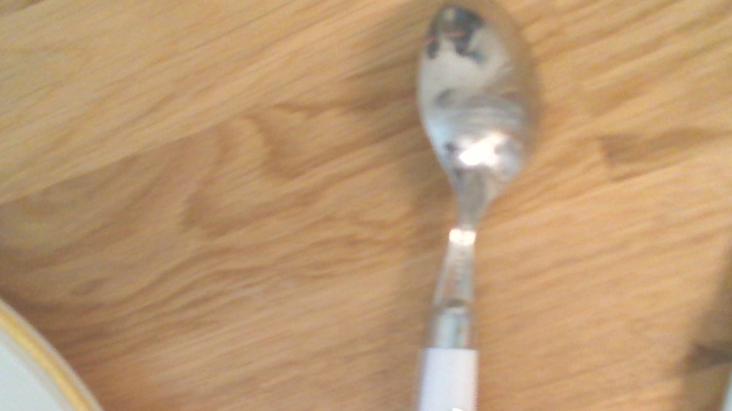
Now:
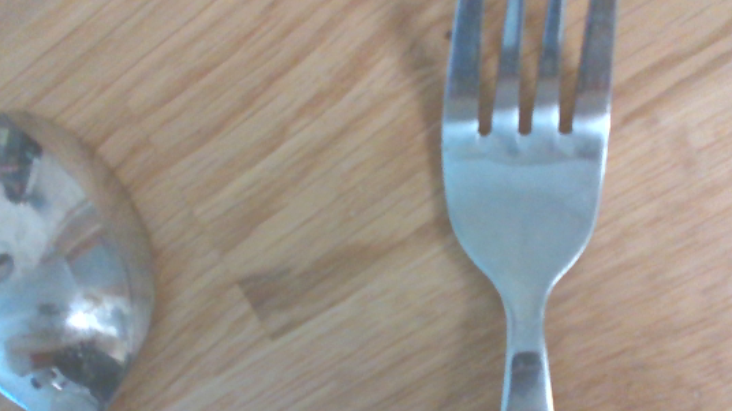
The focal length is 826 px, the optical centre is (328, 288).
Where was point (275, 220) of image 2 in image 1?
[637, 100]
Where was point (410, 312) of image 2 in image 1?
[723, 184]
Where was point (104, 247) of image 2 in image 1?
[521, 86]
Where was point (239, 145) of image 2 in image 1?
[624, 44]
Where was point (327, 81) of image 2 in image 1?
[700, 13]
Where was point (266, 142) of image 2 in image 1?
[645, 46]
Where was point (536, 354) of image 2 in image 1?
out of view
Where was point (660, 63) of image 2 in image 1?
out of view
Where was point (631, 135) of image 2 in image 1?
out of view
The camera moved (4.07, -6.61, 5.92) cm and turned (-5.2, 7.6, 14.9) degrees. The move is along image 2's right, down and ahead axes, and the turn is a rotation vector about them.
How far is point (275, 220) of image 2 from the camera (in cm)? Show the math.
In image 1: (637, 100)
Lens distortion: small
Without the rotation = (637, 100) rotated by (5.2, -7.6, -14.9) degrees = (458, -31)
Shift in y = -31 - 220 = -251 px
Pixels from centre = -31 - 288 = -319 px
Depth = (focal length × move down - pixels from centre × move ahead) / shift = (826 × (-6.61) - (-319) × 5.92) / (-251) = (-5459.86 - (-1888.48)) / (-251) = -3571.38 / (-251) = 14.2 cm
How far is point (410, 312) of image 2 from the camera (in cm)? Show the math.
In image 1: (723, 184)
Lens distortion: small
Without the rotation = (723, 184) rotated by (5.2, -7.6, -14.9) degrees = (556, 33)
Shift in y = 33 - 312 = -279 px
Pixels from centre = 33 - 288 = -255 px
Depth = (focal length × move down - pixels from centre × move ahead) / shift = (826 × (-6.61) - (-255) × 5.92) / (-279) = (-5459.86 - (-1509.6)) / (-279) = -3950.26 / (-279) = 14.2 cm
